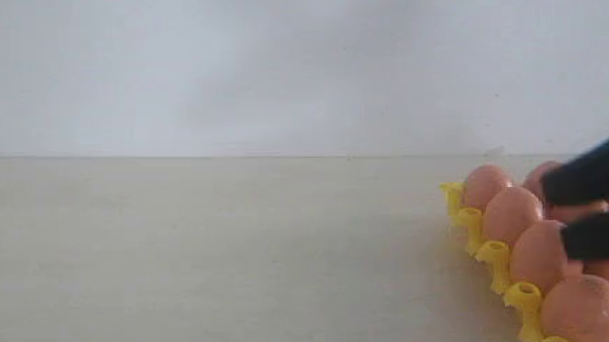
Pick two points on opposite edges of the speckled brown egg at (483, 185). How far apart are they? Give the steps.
Actual span ~ 3.6 cm
Edges: (461, 204), (501, 170)
Span in the image = sqrt((501 - 461)**2 + (204 - 170)**2) = 52 px
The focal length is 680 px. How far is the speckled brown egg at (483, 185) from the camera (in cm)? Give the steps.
Depth = focal length * actual span / span in the image = 680 * 3.6 / 52 = 47.1 cm
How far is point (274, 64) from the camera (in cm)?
57.4
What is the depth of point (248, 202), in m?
0.550
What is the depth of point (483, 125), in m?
0.631
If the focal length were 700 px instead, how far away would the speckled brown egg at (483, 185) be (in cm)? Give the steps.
Depth = focal length * actual span / span in the image = 700 * 3.6 / 52 = 48.5 cm
